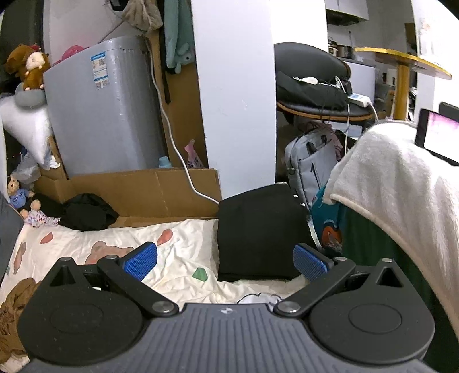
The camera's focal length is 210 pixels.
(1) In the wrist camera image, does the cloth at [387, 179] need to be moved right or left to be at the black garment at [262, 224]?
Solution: left
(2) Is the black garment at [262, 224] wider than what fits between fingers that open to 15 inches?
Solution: no
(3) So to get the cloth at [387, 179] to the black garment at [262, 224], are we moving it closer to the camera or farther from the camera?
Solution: farther
